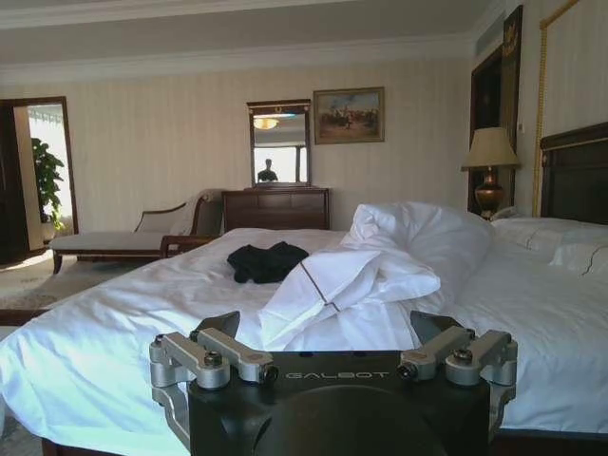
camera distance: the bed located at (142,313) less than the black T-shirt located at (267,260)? Yes.
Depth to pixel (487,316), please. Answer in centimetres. 90.4
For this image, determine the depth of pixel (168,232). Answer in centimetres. 423.5
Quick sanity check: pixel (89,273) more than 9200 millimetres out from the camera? No.
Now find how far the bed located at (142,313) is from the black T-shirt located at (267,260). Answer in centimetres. 48.6
